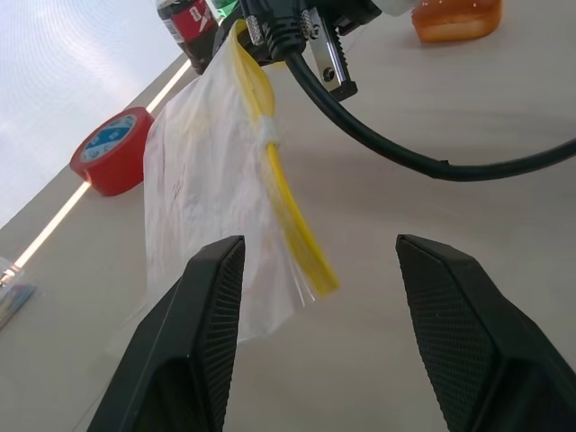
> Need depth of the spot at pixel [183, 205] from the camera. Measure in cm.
About 21.0 cm
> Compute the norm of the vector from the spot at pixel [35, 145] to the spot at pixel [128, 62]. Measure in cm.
About 23.6 cm
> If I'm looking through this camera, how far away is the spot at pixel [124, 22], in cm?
About 67.8 cm
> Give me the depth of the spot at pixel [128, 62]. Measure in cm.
About 70.1 cm
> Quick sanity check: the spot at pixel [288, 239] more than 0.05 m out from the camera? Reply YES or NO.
YES
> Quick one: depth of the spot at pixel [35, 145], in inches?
About 24.8 in
